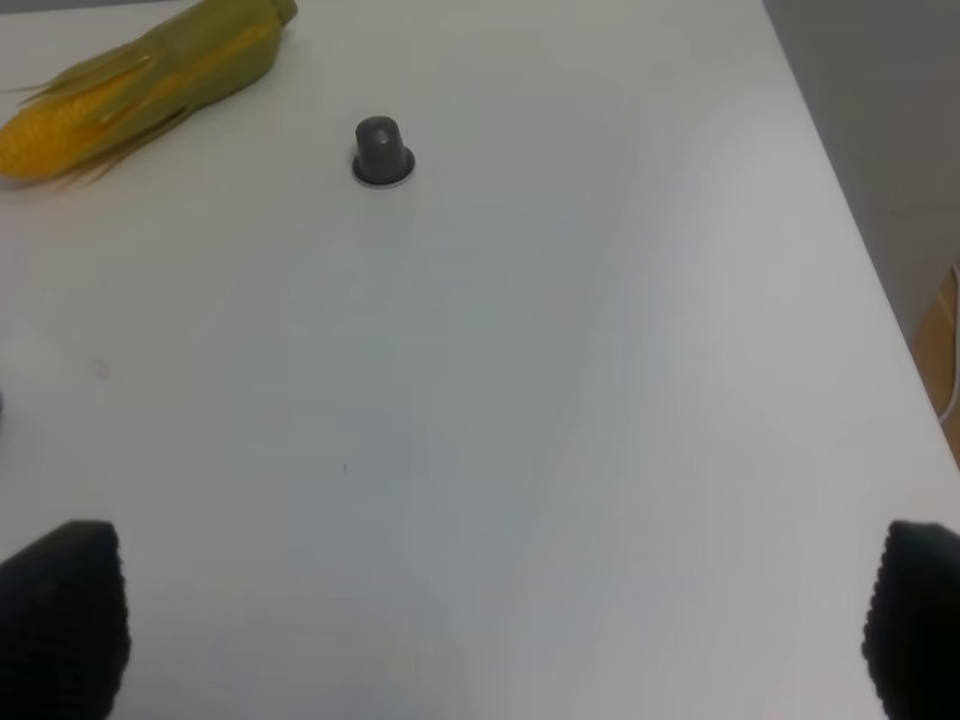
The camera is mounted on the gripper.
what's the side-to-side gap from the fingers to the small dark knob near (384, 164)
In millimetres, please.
I'd say 45 millimetres to the left.

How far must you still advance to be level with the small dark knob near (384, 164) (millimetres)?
Looks like 420 millimetres.

